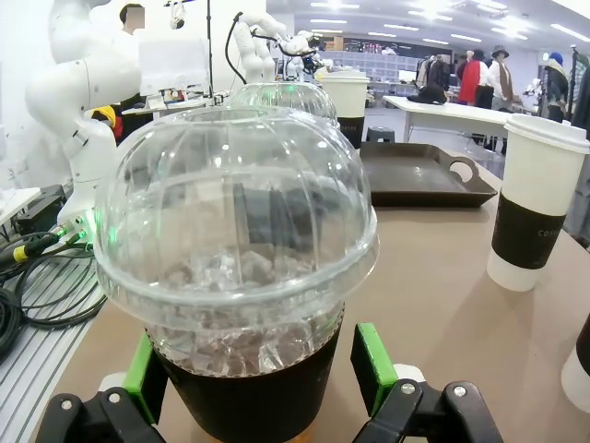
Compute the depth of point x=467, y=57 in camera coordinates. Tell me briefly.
From where the picture was taken, point x=467, y=57 is about 4.84 meters away.
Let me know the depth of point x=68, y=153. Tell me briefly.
Relative to the camera, point x=68, y=153 sits at a depth of 0.53 meters.
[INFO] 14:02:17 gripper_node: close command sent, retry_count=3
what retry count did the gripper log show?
3 retries
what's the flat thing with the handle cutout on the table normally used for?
It's a tray, normally used for carrying food and drinks.
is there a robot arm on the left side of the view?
Yes, there's a robot arm on the left.
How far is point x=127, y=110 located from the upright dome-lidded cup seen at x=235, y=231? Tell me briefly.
The distance separating point x=127, y=110 and the upright dome-lidded cup seen at x=235, y=231 is roughly 2.51 meters.
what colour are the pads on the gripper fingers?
The gripper pads are green.
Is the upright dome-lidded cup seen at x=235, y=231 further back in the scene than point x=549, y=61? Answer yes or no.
no
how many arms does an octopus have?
An octopus has eight arms.
